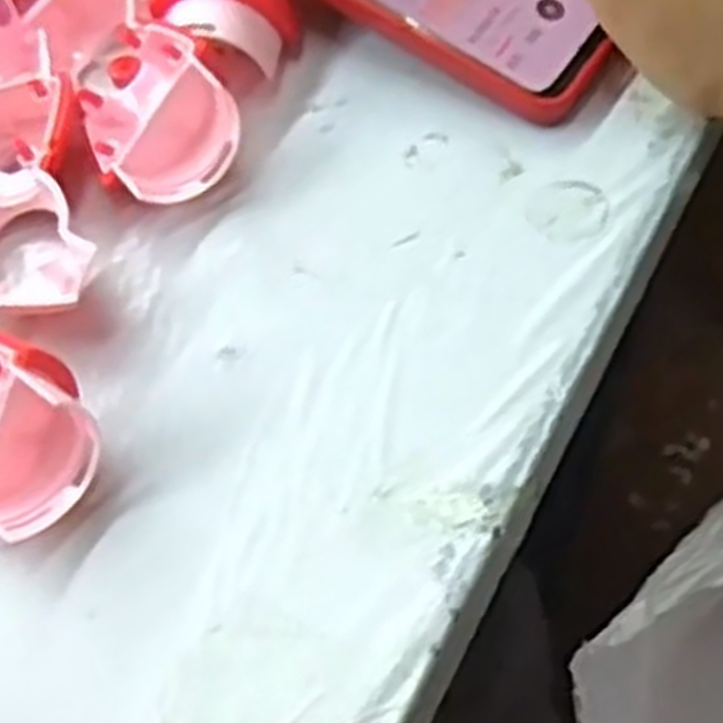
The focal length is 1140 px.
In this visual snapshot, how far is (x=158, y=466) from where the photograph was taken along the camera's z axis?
342mm

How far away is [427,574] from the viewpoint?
31.2cm

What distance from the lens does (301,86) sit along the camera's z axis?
0.418 meters

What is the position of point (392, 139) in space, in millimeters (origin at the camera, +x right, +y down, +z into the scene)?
(11, -74, 400)

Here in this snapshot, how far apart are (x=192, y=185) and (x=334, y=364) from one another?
0.268ft

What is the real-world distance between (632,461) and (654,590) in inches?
30.29

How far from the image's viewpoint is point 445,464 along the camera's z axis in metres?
0.329

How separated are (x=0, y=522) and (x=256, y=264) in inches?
4.52

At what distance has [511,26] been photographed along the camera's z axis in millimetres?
402

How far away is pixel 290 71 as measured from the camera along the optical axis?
1.390 feet

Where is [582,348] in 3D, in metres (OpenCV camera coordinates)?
(0.068, -0.004, 0.345)

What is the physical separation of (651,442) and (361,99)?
0.809 m

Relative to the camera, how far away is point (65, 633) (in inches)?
12.43

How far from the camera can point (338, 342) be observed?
1.171 feet

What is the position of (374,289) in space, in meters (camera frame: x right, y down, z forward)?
(0.005, -0.022, 0.367)

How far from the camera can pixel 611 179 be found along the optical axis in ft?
1.246
